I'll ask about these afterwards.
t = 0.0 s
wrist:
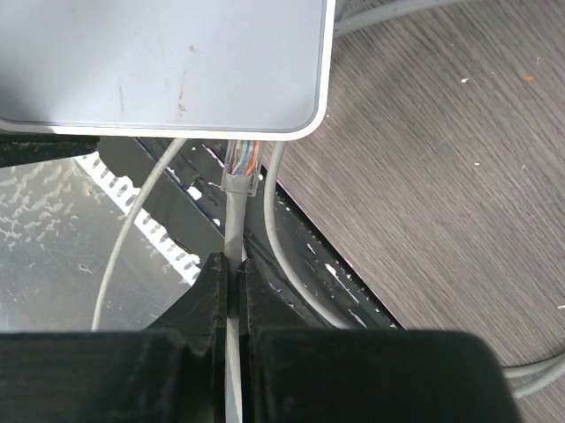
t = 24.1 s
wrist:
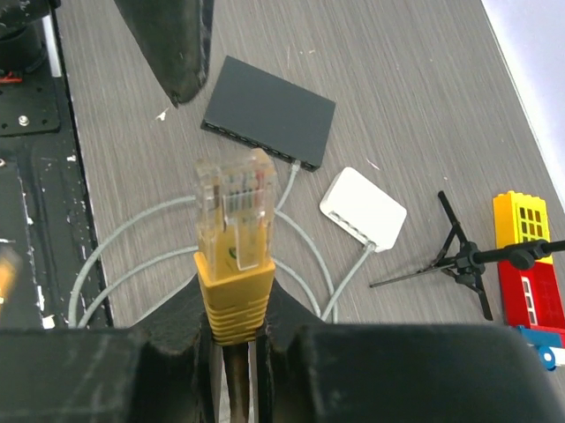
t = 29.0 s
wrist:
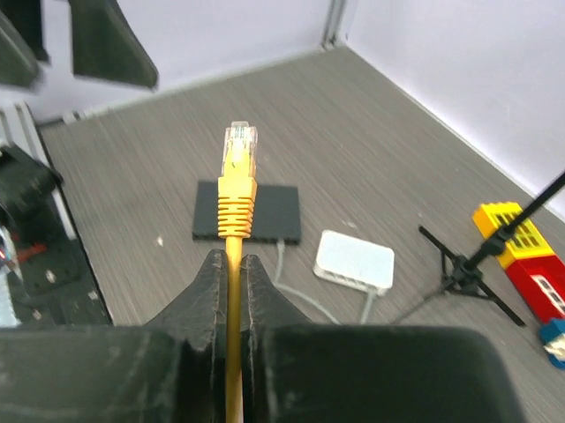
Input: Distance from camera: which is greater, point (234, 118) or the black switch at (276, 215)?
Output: Point (234, 118).
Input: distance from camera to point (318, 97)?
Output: 80.4 centimeters.
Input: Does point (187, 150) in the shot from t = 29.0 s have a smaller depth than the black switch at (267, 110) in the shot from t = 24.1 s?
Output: No.
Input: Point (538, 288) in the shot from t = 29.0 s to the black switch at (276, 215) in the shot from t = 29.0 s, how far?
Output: 37.1 centimeters.
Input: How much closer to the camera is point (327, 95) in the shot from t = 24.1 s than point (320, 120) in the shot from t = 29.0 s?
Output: 20.9 centimeters.
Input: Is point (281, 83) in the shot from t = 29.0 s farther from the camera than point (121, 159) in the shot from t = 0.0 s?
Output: Yes.
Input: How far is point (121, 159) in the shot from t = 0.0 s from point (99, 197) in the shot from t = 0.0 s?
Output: 5.1 centimeters.
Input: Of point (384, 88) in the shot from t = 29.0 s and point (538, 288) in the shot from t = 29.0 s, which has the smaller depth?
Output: Point (538, 288) in the shot from t = 29.0 s.
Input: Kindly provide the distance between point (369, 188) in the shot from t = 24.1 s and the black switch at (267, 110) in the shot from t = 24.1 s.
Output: 16.4 centimeters.
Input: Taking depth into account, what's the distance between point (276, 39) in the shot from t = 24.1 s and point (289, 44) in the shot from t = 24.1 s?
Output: 2.0 centimeters.
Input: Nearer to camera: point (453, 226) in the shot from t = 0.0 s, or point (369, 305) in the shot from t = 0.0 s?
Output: Point (453, 226) in the shot from t = 0.0 s.
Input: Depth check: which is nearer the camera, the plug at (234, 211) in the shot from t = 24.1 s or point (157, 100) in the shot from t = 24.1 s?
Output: The plug at (234, 211) in the shot from t = 24.1 s.
